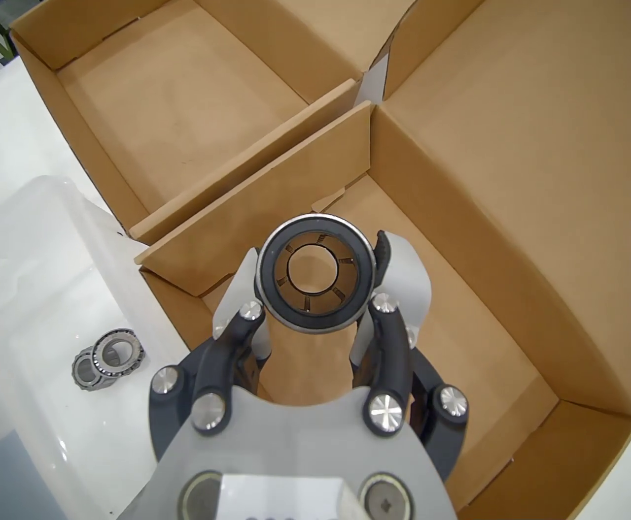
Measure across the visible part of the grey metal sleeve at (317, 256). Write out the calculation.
True size ≈ 5.5 cm
Opposite edges: (308, 333), (323, 214)
Apparent size = √((323 - 308)² + (333 - 214)²) = 120 px
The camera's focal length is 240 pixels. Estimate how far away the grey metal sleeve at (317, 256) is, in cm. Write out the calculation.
Depth = focal length × true size / apparent size = 240 × 5.5 / 120 = 11.0 cm
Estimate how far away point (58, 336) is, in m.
0.203
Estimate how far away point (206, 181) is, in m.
0.162
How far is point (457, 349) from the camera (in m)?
0.202
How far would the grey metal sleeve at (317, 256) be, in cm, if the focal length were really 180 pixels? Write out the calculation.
Depth = focal length × true size / apparent size = 180 × 5.5 / 120 = 8.2 cm
